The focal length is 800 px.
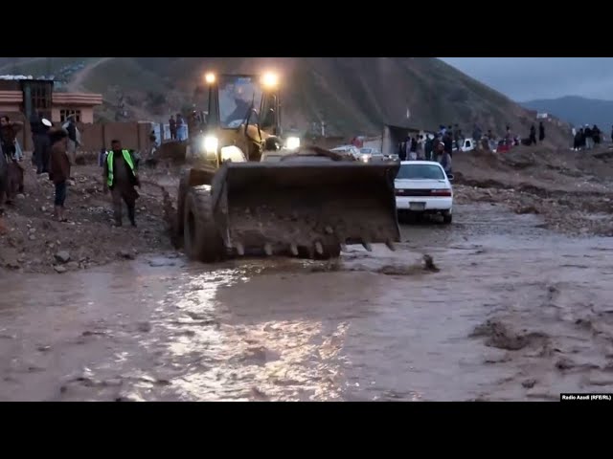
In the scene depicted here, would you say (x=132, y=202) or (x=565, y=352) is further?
(x=132, y=202)

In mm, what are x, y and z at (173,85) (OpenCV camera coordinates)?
(-11812, -12836, 71000)

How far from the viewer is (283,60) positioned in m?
75.5

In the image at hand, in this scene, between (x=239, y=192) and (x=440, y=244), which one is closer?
(x=239, y=192)

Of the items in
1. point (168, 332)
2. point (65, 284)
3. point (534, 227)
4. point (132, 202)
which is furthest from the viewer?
point (534, 227)

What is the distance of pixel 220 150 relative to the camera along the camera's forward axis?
12.3 meters

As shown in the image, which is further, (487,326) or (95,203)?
(95,203)

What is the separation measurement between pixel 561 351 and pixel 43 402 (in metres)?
4.22

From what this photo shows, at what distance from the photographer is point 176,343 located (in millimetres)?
7250

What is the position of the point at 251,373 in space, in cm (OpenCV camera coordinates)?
(-44, 114, 631)

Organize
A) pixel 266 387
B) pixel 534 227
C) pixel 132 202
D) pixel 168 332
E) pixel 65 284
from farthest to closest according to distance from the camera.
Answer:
pixel 534 227 → pixel 132 202 → pixel 65 284 → pixel 168 332 → pixel 266 387

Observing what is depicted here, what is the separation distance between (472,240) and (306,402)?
10.0m

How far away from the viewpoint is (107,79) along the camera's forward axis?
218ft

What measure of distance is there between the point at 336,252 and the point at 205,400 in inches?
257

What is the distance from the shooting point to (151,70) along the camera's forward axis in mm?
75500

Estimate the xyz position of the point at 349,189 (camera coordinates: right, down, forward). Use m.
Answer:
(0.59, -0.55, 11.08)

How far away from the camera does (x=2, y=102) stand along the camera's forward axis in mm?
31719

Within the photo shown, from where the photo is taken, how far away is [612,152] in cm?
3547

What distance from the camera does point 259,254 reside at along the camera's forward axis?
39.7ft

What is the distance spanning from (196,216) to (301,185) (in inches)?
62.2

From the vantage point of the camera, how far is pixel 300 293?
31.4 feet

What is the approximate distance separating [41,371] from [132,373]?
762 millimetres

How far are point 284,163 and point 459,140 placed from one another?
31.6 meters
